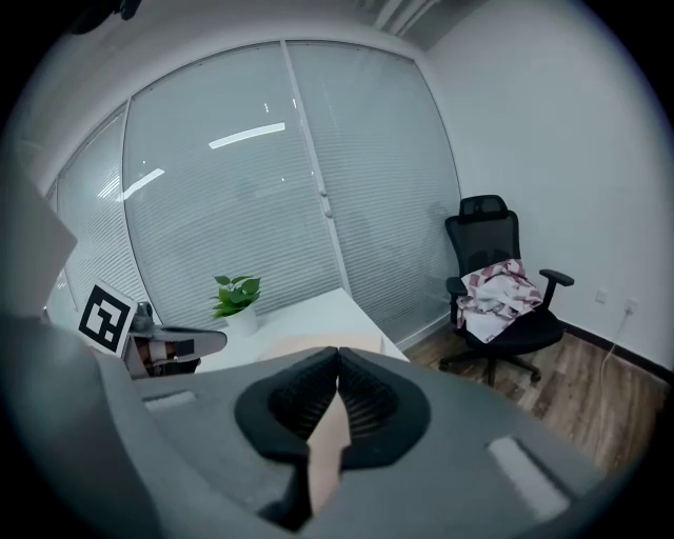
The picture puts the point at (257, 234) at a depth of 27.4 in.
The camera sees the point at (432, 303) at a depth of 44.4 in.
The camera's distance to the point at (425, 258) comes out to 39.7 in.
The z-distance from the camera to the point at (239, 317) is 17.4 in.
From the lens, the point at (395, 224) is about 35.0 in away.
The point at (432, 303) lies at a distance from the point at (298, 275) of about 40.4 in.
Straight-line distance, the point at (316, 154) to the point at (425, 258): 36.4 in.
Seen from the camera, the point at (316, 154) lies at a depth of 27.0 in.
